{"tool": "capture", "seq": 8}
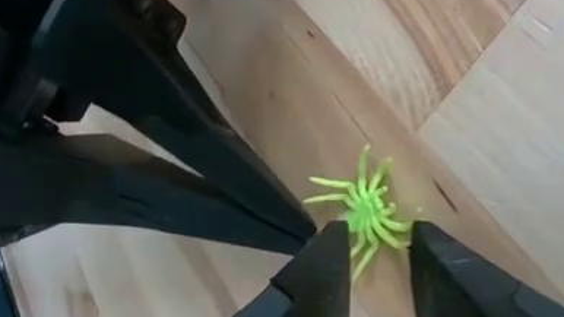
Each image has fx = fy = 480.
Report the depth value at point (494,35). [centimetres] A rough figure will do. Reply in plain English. Point (494,35) sits 9 centimetres from the camera.
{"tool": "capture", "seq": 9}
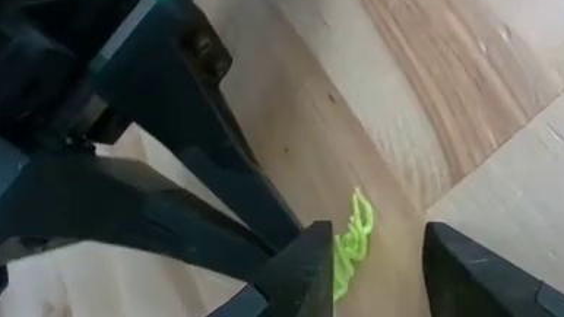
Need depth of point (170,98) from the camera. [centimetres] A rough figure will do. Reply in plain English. The depth of point (170,98) is 11 centimetres.
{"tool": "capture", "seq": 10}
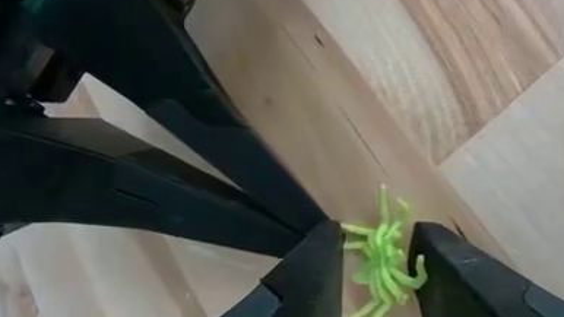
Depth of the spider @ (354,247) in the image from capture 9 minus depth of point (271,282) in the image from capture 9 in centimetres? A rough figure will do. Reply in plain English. Measured from the camera, the spider @ (354,247) in the image from capture 9 sits behind point (271,282) in the image from capture 9 by 5 centimetres.
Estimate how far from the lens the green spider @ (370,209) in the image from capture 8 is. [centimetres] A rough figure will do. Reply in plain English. From where the picture was taken, the green spider @ (370,209) in the image from capture 8 is about 12 centimetres away.
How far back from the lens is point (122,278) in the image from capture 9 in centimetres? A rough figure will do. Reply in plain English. Relative to the camera, point (122,278) in the image from capture 9 sits at a depth of 20 centimetres.
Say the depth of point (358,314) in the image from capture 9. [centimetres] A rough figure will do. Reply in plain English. The photo places point (358,314) in the image from capture 9 at a depth of 12 centimetres.
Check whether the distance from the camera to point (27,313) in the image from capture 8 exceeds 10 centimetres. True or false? True.
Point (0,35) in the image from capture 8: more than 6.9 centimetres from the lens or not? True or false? True.
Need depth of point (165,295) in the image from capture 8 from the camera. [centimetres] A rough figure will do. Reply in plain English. In camera coordinates, point (165,295) in the image from capture 8 has a depth of 19 centimetres.
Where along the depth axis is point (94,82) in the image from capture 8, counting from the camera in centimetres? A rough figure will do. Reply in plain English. Point (94,82) in the image from capture 8 sits 11 centimetres from the camera.
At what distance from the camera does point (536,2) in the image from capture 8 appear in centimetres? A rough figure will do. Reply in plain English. Point (536,2) in the image from capture 8 appears at a camera distance of 9 centimetres.
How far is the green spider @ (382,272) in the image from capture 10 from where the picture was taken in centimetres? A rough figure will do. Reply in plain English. The camera is separated from the green spider @ (382,272) in the image from capture 10 by 10 centimetres.
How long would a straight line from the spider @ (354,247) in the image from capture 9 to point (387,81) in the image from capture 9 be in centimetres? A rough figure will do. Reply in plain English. A string stretched from the spider @ (354,247) in the image from capture 9 to point (387,81) in the image from capture 9 would measure 4 centimetres.
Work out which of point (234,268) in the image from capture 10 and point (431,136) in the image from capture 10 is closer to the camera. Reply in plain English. Of point (234,268) in the image from capture 10 and point (431,136) in the image from capture 10, nearest the camera position is point (431,136) in the image from capture 10.
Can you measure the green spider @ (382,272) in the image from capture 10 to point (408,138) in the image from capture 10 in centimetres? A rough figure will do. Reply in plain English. The green spider @ (382,272) in the image from capture 10 and point (408,138) in the image from capture 10 are 3 centimetres apart.
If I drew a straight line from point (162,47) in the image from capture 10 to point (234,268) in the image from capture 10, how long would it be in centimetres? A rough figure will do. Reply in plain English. Straight-line distance, point (162,47) in the image from capture 10 to point (234,268) in the image from capture 10: 7 centimetres.
